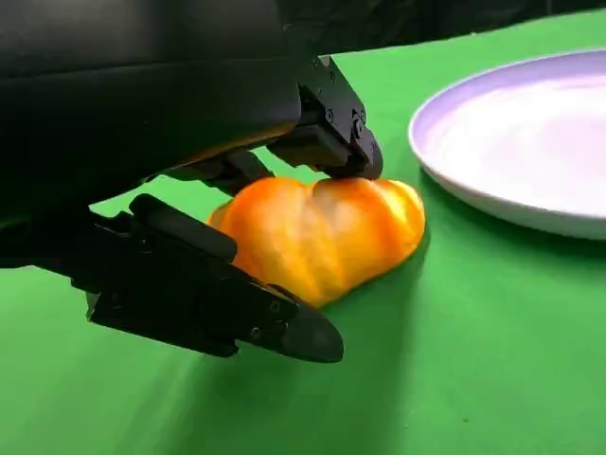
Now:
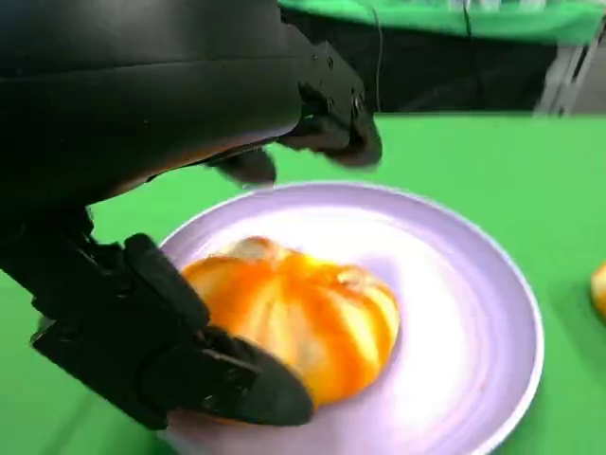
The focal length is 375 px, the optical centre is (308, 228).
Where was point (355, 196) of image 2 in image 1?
[592, 61]
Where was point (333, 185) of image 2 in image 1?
[564, 54]
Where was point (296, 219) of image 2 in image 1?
[525, 92]
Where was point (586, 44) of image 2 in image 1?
out of view
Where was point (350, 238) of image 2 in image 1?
[592, 98]
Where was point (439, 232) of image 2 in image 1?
out of view
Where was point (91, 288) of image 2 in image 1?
on the gripper
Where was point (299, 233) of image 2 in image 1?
[532, 102]
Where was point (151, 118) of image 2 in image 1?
on the gripper
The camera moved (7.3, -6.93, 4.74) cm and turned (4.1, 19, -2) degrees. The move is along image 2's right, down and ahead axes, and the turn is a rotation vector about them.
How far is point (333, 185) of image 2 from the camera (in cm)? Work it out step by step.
Same point in image 1: (564, 54)
Lens distortion: small
Corrected for the turn = (564, 54) rotated by (-4.1, -19, 2) degrees = (411, 113)
Parallax in x = 411 - 333 = 78 px
Pixels from centre = 411 - 308 = 103 px
Depth = (focal length * move right - pixels from centre * move ahead) / parallax = (375 * 7.3 - 103 * 4.74) / 78 = (2737.5 - 488.22) / 78 = 2249.28 / 78 = 28.8 cm
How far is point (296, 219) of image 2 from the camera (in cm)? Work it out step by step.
Same point in image 1: (525, 92)
Lens distortion: small
Corrected for the turn = (525, 92) rotated by (-4.1, -19, 2) degrees = (382, 140)
Parallax in x = 382 - 296 = 86 px
Pixels from centre = 382 - 308 = 74 px
Depth = (focal length * move right - pixels from centre * move ahead) / parallax = (375 * 7.3 - 74 * 4.74) / 86 = (2737.5 - 350.76) / 86 = 2386.74 / 86 = 27.8 cm
